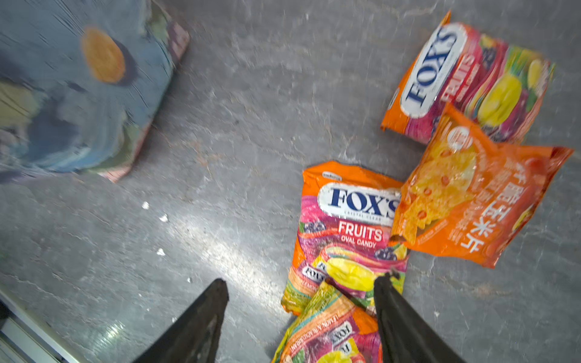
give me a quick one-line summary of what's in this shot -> Several colourful snack and candy packets lie on a worn grey surface in front of dark gripper fingers, with a blurry blue item with an orange flower pattern at the top left.
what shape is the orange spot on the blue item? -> It's roughly round.
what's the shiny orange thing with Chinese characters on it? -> It's a snack packet.
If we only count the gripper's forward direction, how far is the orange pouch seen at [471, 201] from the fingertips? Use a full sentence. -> The gripper's remaining advance to be level with the orange pouch seen at [471, 201] is 97 mm.
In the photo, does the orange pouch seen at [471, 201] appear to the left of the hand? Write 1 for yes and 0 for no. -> 0
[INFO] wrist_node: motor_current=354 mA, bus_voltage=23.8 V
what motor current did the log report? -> It reported 354 mA.
